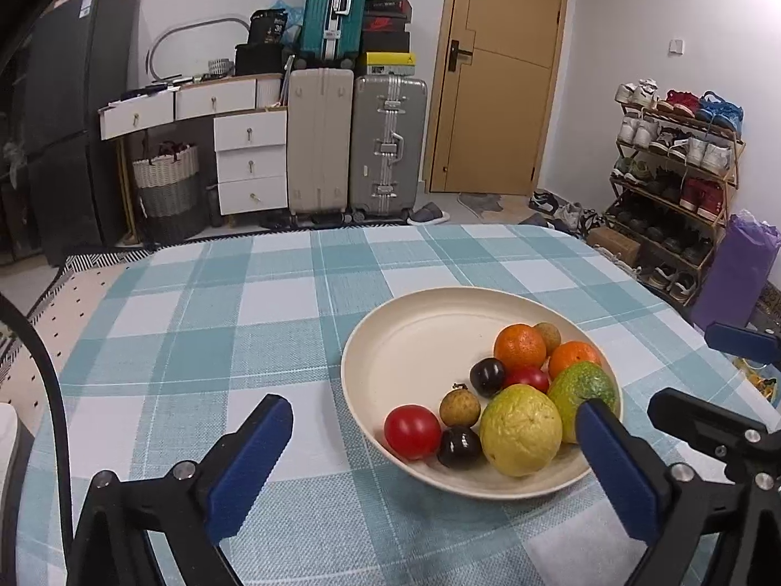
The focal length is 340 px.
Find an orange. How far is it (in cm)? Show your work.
Position in the image: (518, 343)
Opposite edges: (494, 349), (545, 344)
Span in the image = √((545 − 494)² + (349 − 344)²) = 51 px
Real span ≈ 3.7 cm
Depth = focal length × real span / span in the image = 340 × 3.7 / 51 = 24.7 cm
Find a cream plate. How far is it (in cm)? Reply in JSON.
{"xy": [419, 343], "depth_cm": 26.6}
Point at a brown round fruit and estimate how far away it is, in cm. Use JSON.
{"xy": [548, 330], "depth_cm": 25.7}
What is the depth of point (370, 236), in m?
0.440
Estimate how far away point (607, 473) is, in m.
0.080
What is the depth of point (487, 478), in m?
0.174
